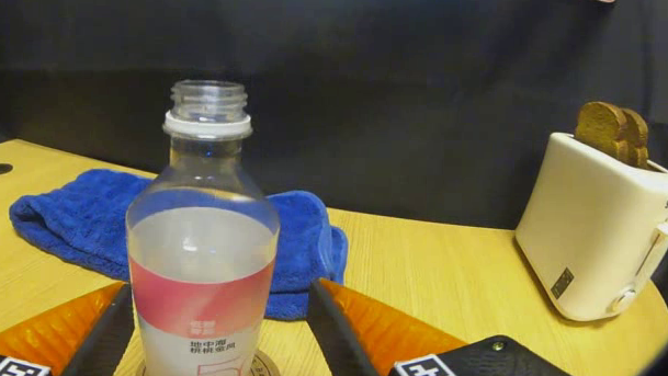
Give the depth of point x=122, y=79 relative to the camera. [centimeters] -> Its depth is about 40.2 centimeters.
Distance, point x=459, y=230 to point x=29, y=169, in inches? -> Approximately 24.9 inches.
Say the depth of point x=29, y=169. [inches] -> 15.1 inches.
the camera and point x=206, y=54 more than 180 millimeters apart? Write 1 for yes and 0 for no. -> 1
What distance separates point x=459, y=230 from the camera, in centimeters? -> 44.8 centimeters, roughly.
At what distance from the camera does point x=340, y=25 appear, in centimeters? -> That's 36.1 centimeters.
